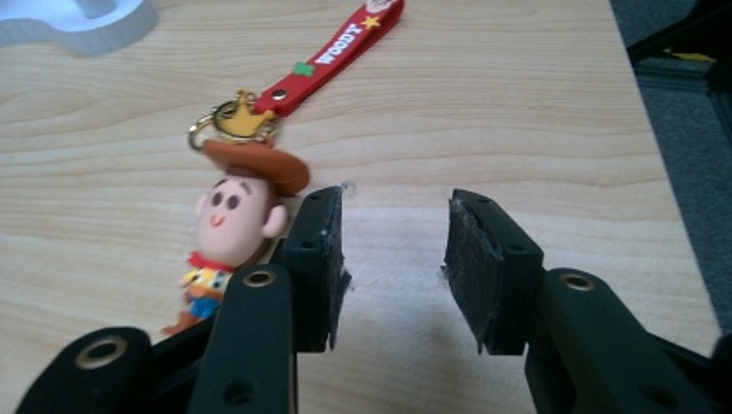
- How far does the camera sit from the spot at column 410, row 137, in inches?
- 7 inches.
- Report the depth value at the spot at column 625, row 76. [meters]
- 0.18 meters.
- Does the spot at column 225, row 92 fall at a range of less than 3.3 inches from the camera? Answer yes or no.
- No.
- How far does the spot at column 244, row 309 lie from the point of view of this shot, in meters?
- 0.06 meters.
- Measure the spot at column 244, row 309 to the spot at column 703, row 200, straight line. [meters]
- 1.11 meters.
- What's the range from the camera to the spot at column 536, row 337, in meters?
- 0.07 meters.
